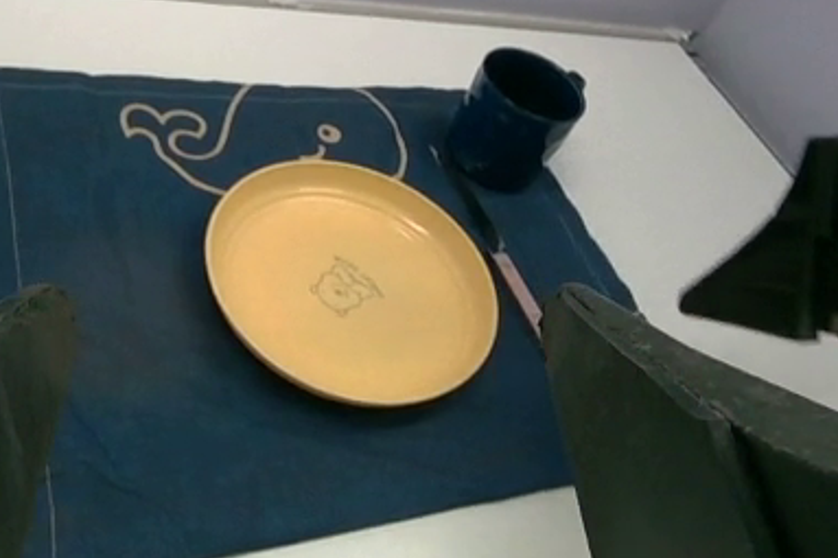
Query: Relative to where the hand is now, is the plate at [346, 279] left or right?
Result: Hmm, right.
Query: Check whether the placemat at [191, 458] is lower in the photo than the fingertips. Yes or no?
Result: Yes.
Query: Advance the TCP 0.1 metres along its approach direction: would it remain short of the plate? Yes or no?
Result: yes
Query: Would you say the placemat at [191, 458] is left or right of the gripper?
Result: Left, I think.
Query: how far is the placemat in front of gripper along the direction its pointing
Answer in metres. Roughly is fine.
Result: 0.10 metres ahead.
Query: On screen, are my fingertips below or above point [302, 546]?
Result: The fingertips appear above point [302, 546] in the camera image.
